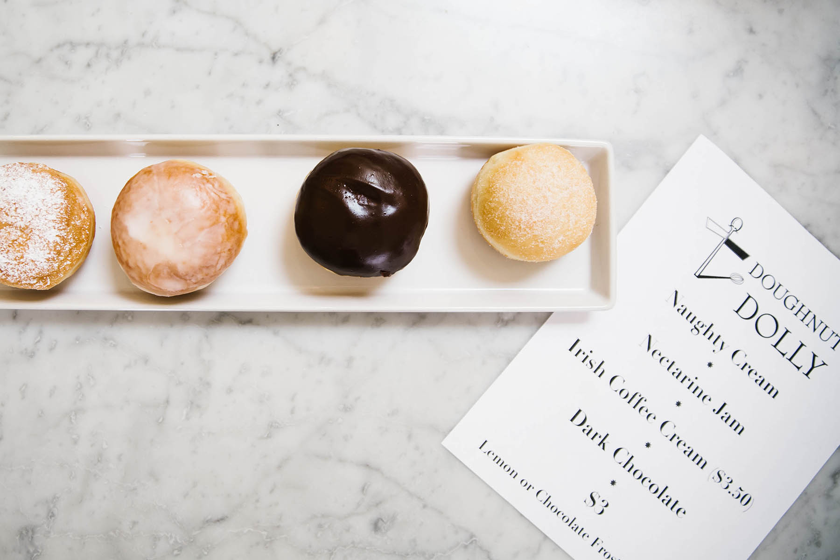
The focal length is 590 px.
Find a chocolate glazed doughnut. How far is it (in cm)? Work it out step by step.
Location: (362, 212)
Edges: (297, 234), (426, 193)
Span in pixels = sqrt((426 - 297)**2 + (234 - 193)**2) = 135 px
Physical span ~ 8.7 cm
Distance from the camera = focal length * physical span / span in pixels = 590 * 8.7 / 135 = 38.0 cm
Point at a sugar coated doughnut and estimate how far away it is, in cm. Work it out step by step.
Location: (533, 202)
Edges: (473, 196), (596, 209)
Span in pixels = sqrt((596 - 473)**2 + (209 - 196)**2) = 124 px
Physical span ~ 8.2 cm
Distance from the camera = focal length * physical span / span in pixels = 590 * 8.2 / 124 = 39.0 cm
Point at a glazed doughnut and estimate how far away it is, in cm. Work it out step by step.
Location: (176, 227)
Edges: (126, 274), (227, 181)
Span in pixels = sqrt((227 - 126)**2 + (274 - 181)**2) = 137 px
Physical span ~ 8.8 cm
Distance from the camera = focal length * physical span / span in pixels = 590 * 8.8 / 137 = 37.9 cm
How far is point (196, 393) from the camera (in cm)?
45.4
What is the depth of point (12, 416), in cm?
45.1
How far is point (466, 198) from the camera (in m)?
0.439
